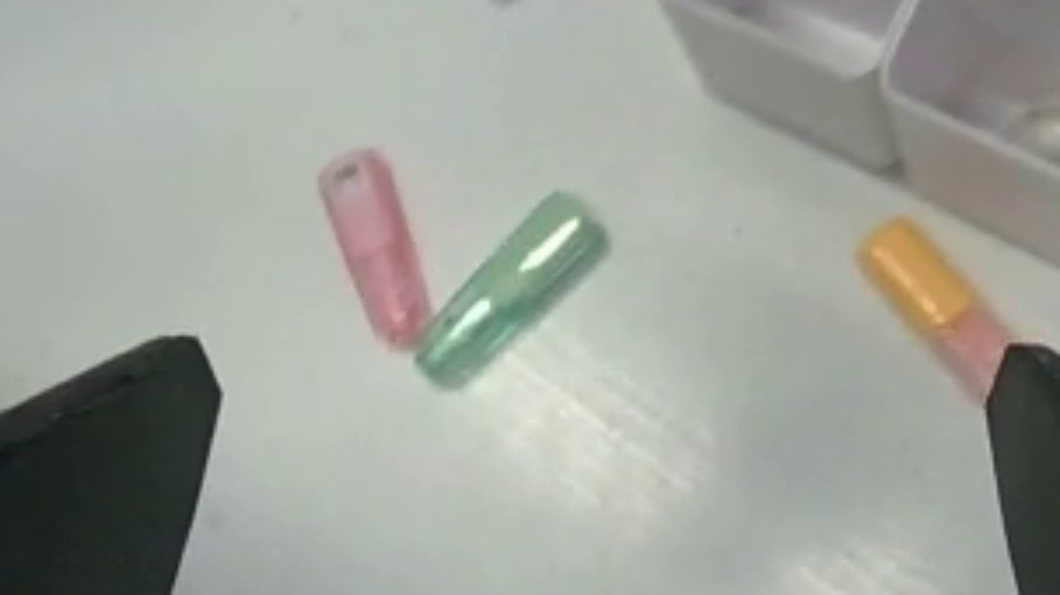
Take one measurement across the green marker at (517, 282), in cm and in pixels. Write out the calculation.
Real span: about 8.6 cm
Opposite edges: (425, 376), (590, 210)
Span in the image = sqrt((590 - 425)^2 + (376 - 210)^2) = 234 px
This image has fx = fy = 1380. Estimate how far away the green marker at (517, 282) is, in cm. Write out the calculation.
Depth = focal length * real span / span in the image = 1380 * 8.6 / 234 = 50.7 cm
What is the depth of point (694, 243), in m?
0.51
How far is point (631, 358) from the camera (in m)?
0.49
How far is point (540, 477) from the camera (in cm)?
48.4
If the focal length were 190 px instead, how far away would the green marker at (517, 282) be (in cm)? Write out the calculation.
Depth = focal length * real span / span in the image = 190 * 8.6 / 234 = 7.0 cm
